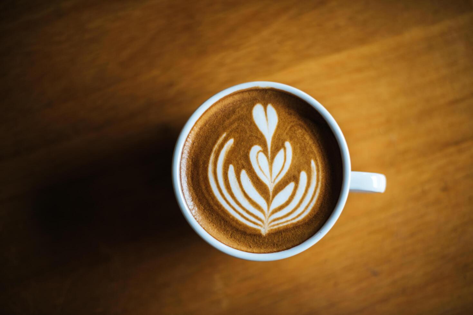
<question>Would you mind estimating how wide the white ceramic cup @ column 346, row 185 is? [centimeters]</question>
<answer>9.1</answer>
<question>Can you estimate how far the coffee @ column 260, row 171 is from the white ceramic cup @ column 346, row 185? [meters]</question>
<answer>0.046</answer>
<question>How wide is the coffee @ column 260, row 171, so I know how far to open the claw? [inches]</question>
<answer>3.5</answer>
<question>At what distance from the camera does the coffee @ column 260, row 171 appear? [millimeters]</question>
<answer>222</answer>
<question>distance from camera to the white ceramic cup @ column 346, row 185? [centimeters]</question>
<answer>21.1</answer>
